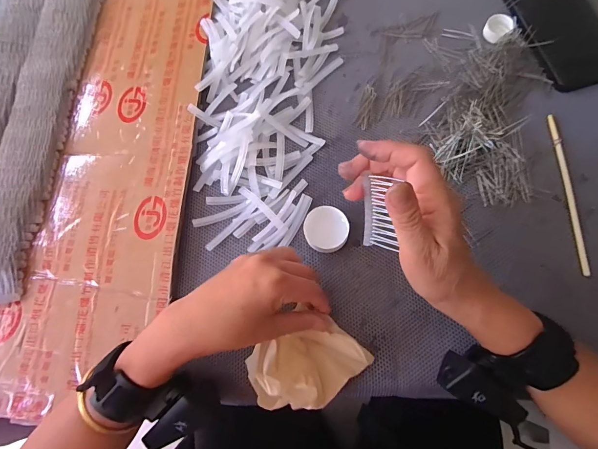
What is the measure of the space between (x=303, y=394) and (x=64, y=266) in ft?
0.893

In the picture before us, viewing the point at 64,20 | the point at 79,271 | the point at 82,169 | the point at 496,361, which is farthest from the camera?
the point at 64,20

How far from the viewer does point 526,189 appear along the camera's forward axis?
0.350m

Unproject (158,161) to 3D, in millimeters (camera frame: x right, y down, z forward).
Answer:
(-152, -67, 386)

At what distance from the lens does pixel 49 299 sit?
349 millimetres

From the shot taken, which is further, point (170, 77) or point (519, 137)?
point (170, 77)

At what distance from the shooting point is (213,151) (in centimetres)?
39.4

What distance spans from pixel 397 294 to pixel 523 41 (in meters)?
0.317

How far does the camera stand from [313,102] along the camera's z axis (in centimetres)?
40.8

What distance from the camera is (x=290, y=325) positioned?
0.280 meters

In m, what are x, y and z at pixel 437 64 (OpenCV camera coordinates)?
(0.158, -0.181, 0.411)

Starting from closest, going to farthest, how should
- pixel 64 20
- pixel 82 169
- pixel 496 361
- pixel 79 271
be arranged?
pixel 496 361 < pixel 79 271 < pixel 82 169 < pixel 64 20

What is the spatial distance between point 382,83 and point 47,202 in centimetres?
39.1

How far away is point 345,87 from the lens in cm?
41.3

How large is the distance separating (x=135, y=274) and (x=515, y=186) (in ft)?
1.274

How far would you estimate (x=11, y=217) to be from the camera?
36.9 cm

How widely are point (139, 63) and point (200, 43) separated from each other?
0.253 ft

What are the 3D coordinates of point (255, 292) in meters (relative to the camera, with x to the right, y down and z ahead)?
(-0.032, 0.050, 0.255)

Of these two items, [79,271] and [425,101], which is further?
[425,101]

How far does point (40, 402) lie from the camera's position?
32.0cm

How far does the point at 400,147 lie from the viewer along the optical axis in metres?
0.228

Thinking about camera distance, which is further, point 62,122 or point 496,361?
point 62,122

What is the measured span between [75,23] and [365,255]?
456 millimetres
